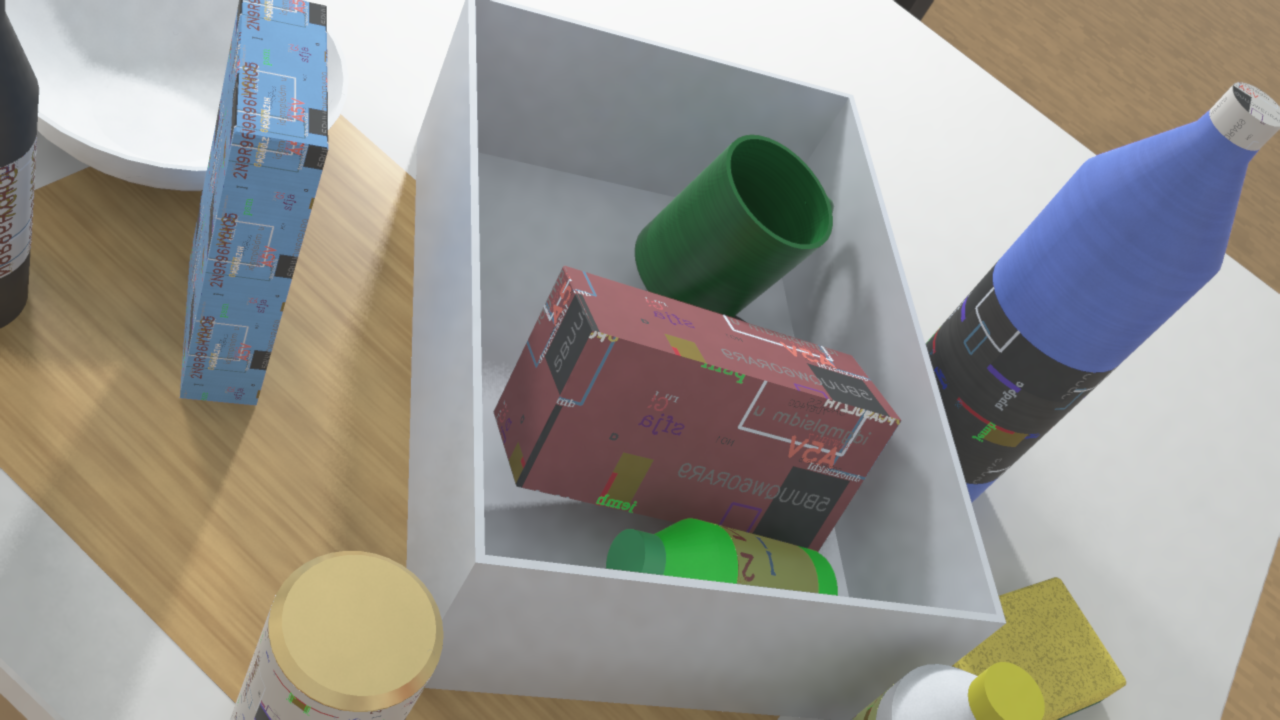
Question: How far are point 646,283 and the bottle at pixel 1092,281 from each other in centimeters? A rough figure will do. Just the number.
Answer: 26

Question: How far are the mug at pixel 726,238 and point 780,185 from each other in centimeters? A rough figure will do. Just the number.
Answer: 8

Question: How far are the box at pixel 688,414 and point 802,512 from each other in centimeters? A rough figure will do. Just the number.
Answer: 10

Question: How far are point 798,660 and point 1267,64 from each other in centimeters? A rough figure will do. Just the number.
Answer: 367

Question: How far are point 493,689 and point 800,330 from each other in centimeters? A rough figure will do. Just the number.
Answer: 34

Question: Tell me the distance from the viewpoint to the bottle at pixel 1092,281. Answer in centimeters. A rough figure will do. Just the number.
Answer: 66

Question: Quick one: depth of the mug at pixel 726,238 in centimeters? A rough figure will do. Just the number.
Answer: 73

